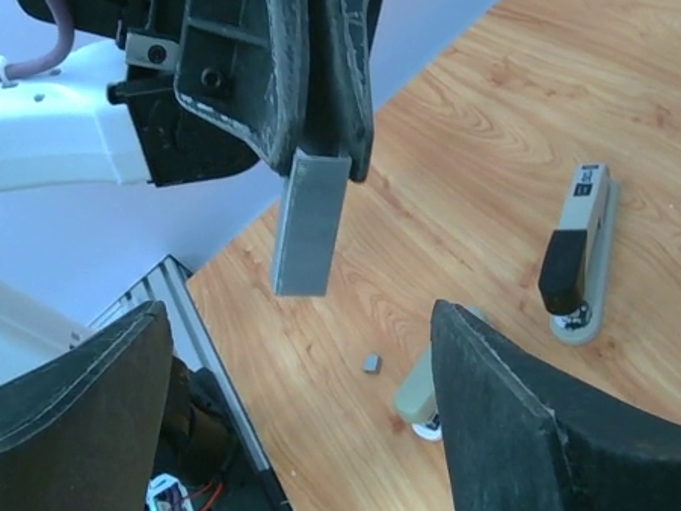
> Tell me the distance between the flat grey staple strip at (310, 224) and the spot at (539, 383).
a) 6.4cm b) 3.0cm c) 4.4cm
a) 6.4cm
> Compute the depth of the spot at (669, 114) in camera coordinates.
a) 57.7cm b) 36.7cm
a) 57.7cm
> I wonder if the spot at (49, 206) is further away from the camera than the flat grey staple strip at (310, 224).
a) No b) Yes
b) Yes
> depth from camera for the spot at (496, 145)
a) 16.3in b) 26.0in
b) 26.0in
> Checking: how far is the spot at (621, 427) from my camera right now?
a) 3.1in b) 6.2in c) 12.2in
a) 3.1in
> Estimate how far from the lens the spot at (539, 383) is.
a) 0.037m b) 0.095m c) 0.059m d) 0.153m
b) 0.095m
